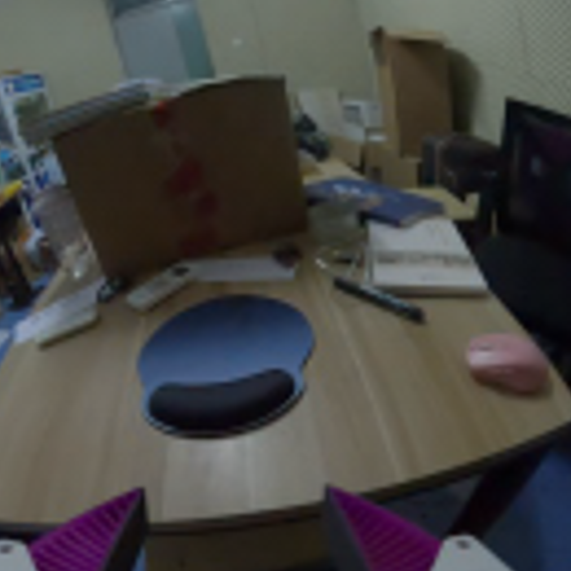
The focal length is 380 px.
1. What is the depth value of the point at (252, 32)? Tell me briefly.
124 inches or so.
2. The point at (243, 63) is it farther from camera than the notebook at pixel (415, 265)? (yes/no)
Yes
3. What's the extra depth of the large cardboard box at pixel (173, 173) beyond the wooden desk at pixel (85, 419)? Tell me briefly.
Estimated 9 inches.
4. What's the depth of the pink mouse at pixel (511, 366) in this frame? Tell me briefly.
Roughly 14 inches.
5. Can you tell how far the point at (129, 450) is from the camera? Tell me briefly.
Roughly 14 inches.
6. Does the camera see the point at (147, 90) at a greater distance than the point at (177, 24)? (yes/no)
No
